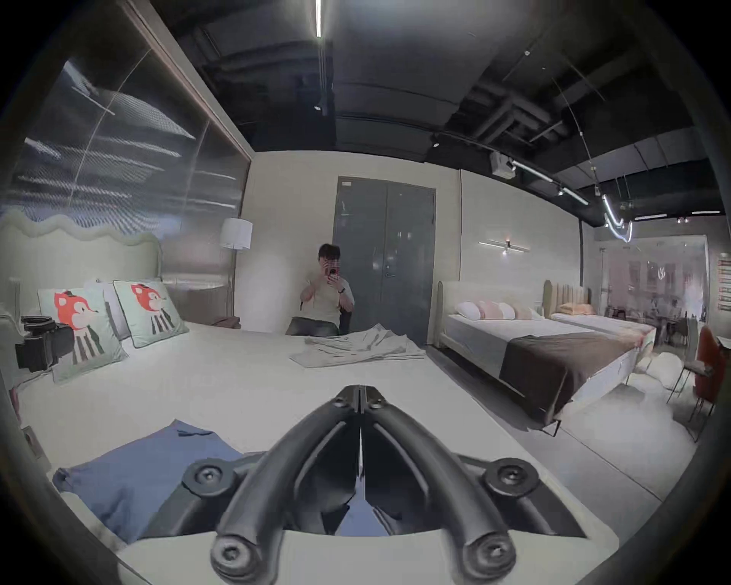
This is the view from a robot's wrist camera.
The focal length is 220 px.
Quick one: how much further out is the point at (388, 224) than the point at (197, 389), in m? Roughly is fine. 2.3 m
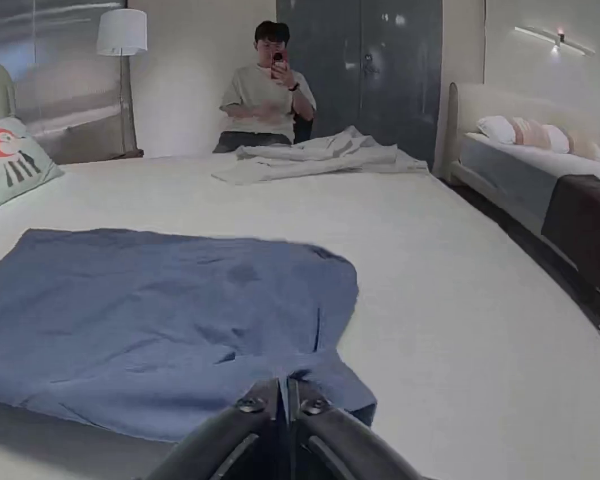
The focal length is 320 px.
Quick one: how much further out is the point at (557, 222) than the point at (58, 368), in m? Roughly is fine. 1.1 m
